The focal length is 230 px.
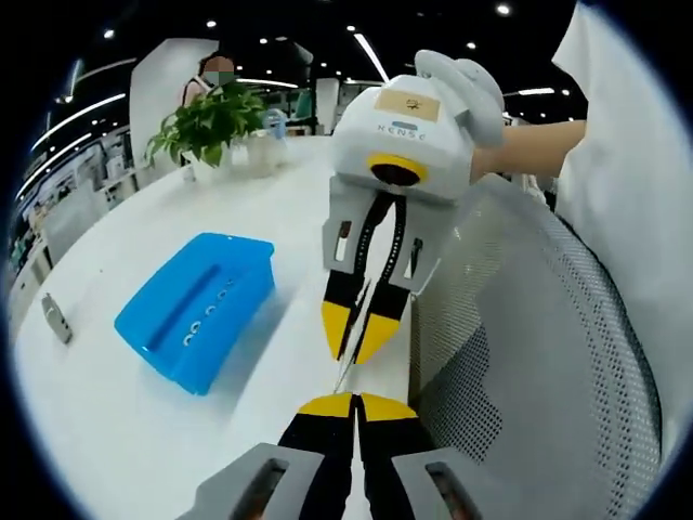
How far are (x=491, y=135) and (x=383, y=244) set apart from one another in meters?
0.27

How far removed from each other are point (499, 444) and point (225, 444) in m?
0.20

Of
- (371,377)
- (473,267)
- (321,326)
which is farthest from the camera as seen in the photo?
(473,267)

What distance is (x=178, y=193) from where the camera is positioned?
512 mm

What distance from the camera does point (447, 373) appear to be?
0.20 metres

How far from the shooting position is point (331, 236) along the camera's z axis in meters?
0.15

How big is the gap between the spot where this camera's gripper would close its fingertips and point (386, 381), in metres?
0.08

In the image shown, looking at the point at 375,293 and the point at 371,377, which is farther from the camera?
the point at 371,377

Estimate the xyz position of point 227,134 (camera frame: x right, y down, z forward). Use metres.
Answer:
(-0.359, -0.403, 0.455)

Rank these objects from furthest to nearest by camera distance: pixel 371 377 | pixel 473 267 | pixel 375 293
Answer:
pixel 473 267 → pixel 371 377 → pixel 375 293

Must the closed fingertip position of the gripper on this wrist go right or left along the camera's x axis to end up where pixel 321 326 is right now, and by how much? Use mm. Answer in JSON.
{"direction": "left", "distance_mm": 41}

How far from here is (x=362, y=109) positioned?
0.07m

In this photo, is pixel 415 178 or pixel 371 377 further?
pixel 371 377

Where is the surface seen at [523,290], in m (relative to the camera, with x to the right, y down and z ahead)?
(0.155, 0.009, 0.174)

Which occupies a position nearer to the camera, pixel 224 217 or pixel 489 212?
pixel 489 212

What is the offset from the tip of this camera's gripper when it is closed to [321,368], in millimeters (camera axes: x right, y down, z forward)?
(-36, 17, 72)

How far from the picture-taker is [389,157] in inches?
3.20

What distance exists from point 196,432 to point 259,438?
59 mm

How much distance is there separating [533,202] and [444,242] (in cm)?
14.4

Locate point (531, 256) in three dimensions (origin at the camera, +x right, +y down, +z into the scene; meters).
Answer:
(0.167, -0.025, 0.174)

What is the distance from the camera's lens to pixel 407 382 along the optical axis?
183 mm

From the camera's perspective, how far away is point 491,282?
0.715 feet

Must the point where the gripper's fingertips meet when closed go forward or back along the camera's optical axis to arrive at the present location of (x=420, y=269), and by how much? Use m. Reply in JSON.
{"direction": "forward", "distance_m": 0.029}

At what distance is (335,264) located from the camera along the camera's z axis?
153 millimetres

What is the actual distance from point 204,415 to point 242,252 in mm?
181

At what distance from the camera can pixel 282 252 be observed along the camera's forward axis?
30.7 cm

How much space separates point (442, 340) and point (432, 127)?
0.21m
